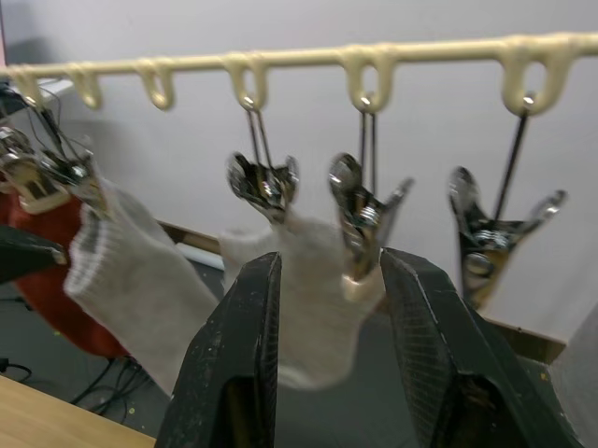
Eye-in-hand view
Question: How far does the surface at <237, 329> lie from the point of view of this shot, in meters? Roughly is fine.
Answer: 0.07

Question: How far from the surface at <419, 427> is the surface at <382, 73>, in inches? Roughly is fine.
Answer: 7

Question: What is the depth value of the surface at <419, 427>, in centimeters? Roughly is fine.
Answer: 7

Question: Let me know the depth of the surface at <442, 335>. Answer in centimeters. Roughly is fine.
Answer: 6

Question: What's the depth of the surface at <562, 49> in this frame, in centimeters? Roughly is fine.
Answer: 16

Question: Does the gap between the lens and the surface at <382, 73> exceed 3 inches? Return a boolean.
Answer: true

